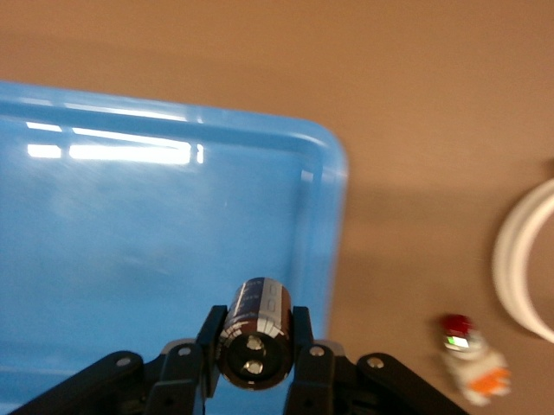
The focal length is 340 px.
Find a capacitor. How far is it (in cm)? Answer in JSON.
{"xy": [254, 350], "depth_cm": 12.7}
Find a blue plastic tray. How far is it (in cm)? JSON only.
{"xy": [143, 207], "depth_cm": 28.4}
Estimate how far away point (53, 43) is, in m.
0.265
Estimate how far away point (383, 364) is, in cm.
10.8
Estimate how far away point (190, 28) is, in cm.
27.2
